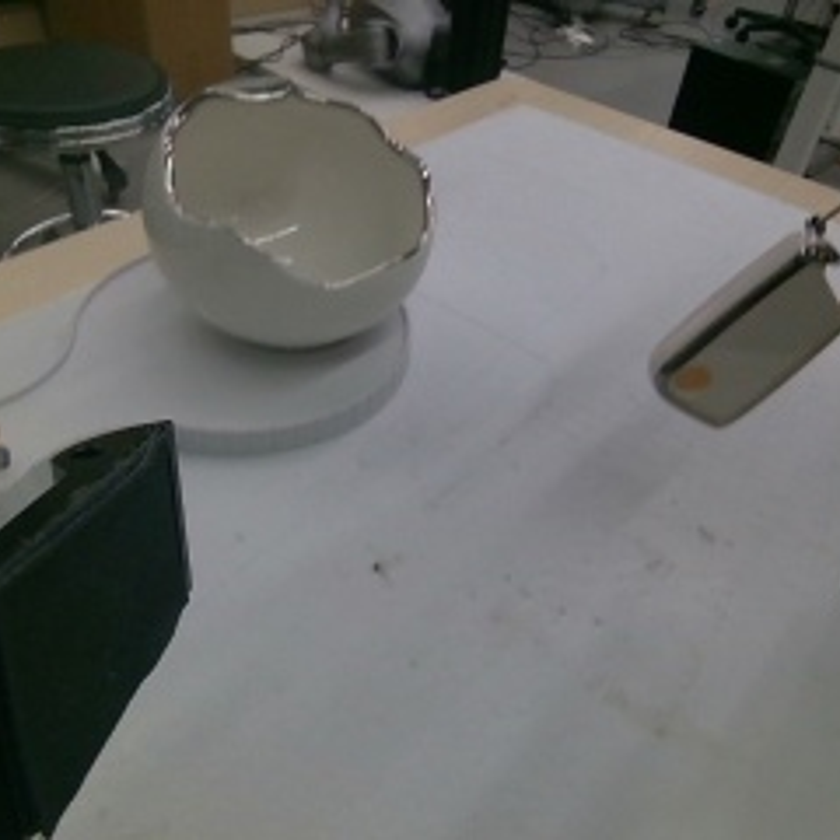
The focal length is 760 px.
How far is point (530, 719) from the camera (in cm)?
26.3
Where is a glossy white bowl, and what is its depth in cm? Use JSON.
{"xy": [285, 187], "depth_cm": 40.1}
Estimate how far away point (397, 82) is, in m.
2.37
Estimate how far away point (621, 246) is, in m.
0.53
